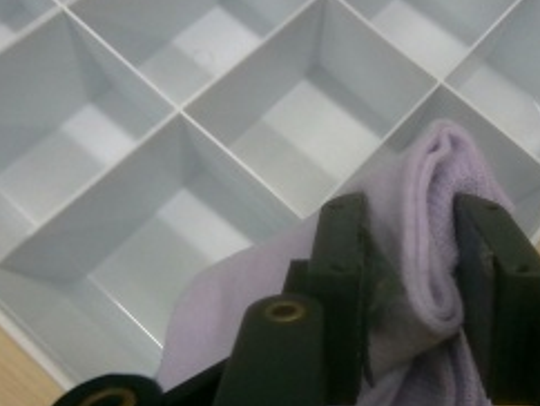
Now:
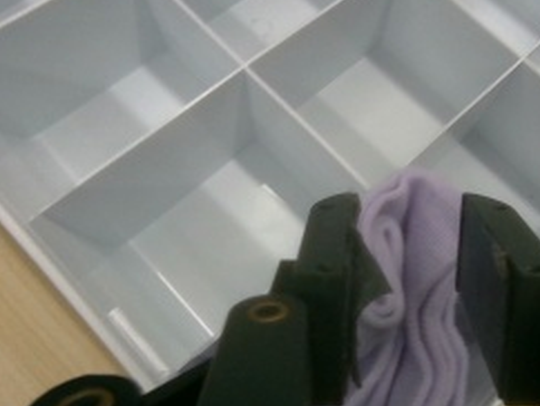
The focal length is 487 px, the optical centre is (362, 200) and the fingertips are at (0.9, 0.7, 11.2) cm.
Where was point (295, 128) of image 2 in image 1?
[231, 161]
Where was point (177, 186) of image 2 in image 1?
[133, 217]
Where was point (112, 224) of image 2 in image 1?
[71, 260]
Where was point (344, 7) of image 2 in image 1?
[277, 40]
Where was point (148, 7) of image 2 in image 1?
[88, 53]
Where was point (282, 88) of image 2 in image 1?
[219, 123]
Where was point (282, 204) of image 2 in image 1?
[231, 227]
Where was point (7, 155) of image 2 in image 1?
out of view
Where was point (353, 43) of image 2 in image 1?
[292, 68]
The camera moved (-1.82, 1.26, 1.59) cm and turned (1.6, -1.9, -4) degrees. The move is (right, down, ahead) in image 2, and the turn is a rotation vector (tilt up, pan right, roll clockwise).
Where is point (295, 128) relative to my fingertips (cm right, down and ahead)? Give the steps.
Same point in image 1: (231, 161)
Lens distortion: small
Corrected for the turn = (231, 161) rotated by (-1.6, 1.9, 4) degrees = (251, 167)
Shift in x = 251 - 295 = -44 px
Pixels from centre = 251 - 362 = -111 px
Depth = (focal length · move right - pixels from centre · move ahead) / shift = (487 · (-1.82) - (-111) · 1.59) / (-44) = (-886.34 - (-176.49)) / (-44) = -709.85 / (-44) = 16.1 cm
Right of the camera = (x - centre x) · depth / focal length = (295 - 362) · 16.1 / 487 = -2.2 cm
Down from the camera = (y - centre y) · depth / focal length = (128 - 200) · 16.1 / 487 = -2.4 cm
Offset = (right, down, depth) - fingertips = (-2.2, -2.4, 16.1) - (0.9, 0.7, 11.2) = (-3.1, -3.1, 4.9) cm
Is that point where the fingertips would close? no
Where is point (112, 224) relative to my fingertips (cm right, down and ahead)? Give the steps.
Same point in image 1: (71, 260)
Lens distortion: small
Corrected for the turn = (71, 260) rotated by (-1.6, 1.9, 4) degrees = (88, 253)
Shift in y = 253 - 224 = 29 px
Pixels from centre = 253 - 200 = 53 px
Depth = (focal length · move down - pixels from centre · move ahead) / shift = (487 · 1.26 - 53 · 1.59) / 29 = (613.62 - 84.27) / 29 = 529.35 / 29 = 18.3 cm
Right of the camera = (x - centre x) · depth / focal length = (112 - 362) · 18.3 / 487 = -9.4 cm
Down from the camera = (y - centre y) · depth / focal length = (224 - 200) · 18.3 / 487 = 0.9 cm
Offset = (right, down, depth) - fingertips = (-9.4, 0.9, 18.3) - (0.9, 0.7, 11.2) = (-10.3, 0.2, 7.1) cm
Is that point where the fingertips would close? no
